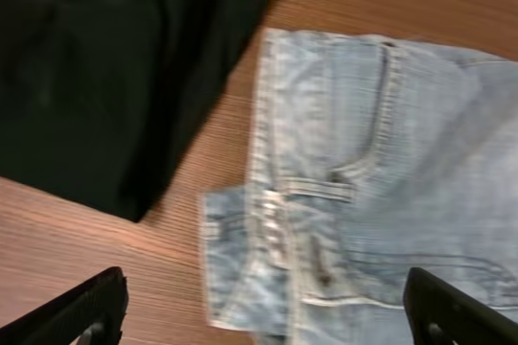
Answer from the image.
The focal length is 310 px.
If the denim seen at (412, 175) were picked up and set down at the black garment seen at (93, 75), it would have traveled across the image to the left.
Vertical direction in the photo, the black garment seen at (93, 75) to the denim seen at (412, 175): down.
